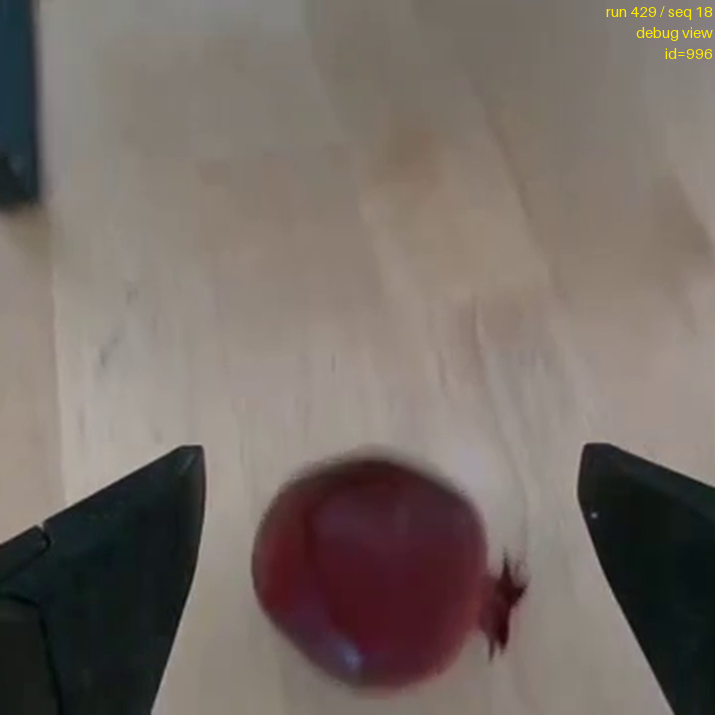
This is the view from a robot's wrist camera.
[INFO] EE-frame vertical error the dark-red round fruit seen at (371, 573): down: 2.1 centimeters
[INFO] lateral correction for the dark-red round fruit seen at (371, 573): left: 0.3 centimeters
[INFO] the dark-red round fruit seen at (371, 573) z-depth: 11.6 centimeters
